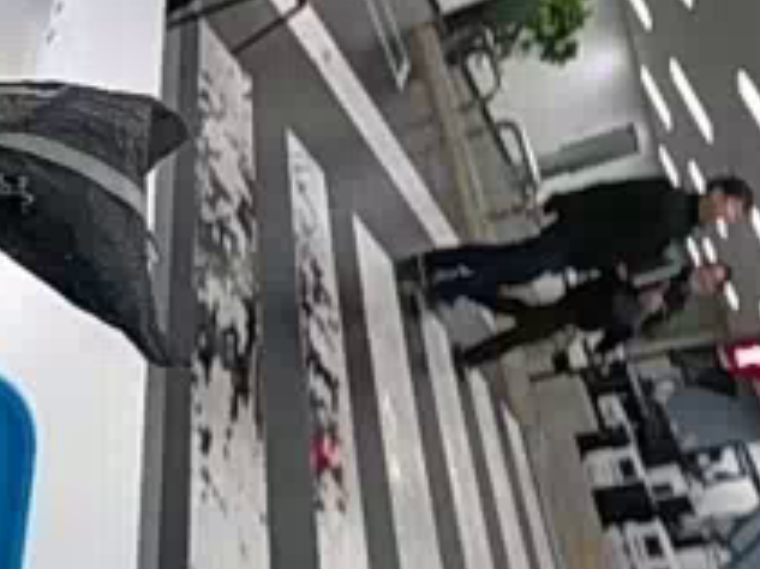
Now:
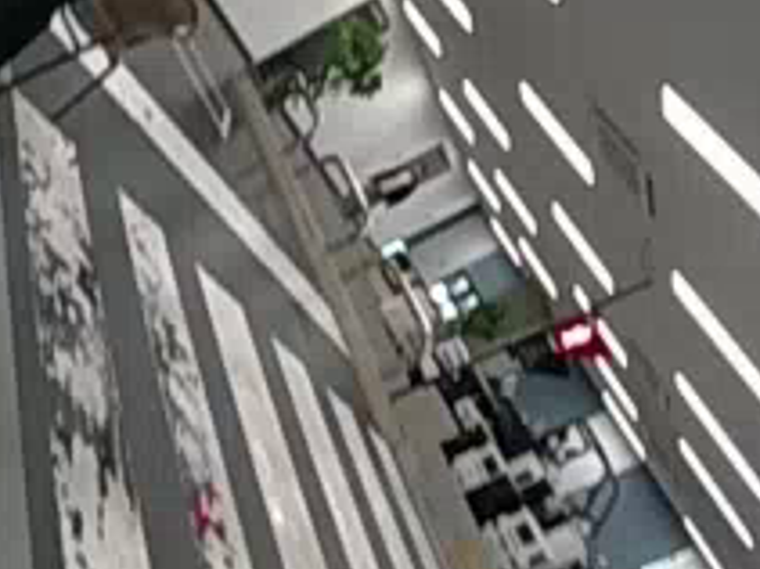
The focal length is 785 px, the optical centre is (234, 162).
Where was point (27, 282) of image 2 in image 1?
[190, 206]
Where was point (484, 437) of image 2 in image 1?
[625, 439]
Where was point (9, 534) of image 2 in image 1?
[145, 438]
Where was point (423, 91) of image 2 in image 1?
[622, 64]
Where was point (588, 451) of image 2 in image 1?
[743, 479]
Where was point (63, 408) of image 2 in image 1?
[207, 332]
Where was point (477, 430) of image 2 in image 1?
[618, 430]
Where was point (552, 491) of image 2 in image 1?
[693, 510]
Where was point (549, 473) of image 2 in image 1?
[692, 491]
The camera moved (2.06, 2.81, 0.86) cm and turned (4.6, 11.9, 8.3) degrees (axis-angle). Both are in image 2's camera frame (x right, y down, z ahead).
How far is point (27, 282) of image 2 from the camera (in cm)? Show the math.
Match in image 1: (190, 206)
Lens distortion: small
Corrected for the turn = (190, 206) rotated by (-4.6, -11.9, -8.3) degrees = (33, 291)
Parallax in y = 291 - 282 = 9 px, too small to triangulate
Depth by eye ≈ 232.8 cm
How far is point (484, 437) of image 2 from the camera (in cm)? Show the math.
Match in image 1: (625, 439)
Lens distortion: small
Corrected for the turn = (625, 439) rotated by (-4.6, -11.9, -8.3) degrees = (483, 440)
Parallax in y = 440 - 437 = 3 px, too small to triangulate
Depth by eye ≈ 704.2 cm
